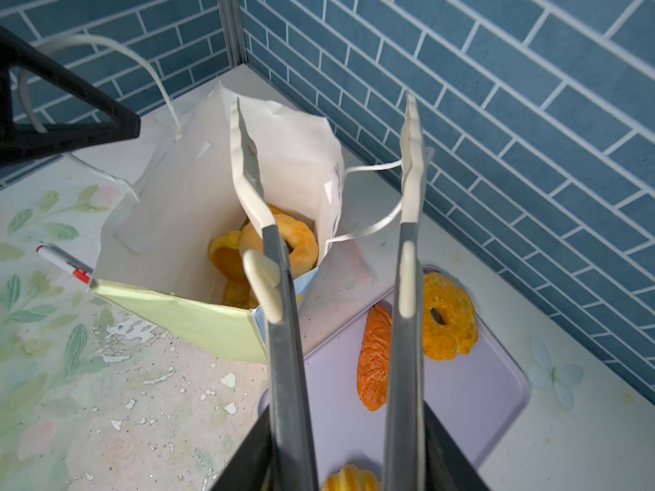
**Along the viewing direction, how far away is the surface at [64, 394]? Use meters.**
0.385 meters

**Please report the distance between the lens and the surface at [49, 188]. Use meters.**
0.507 meters

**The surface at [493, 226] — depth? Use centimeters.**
49.5 centimeters

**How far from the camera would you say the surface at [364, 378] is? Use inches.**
15.8 inches

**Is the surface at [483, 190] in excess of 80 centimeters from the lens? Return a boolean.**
false

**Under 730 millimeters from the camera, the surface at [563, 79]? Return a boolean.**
true

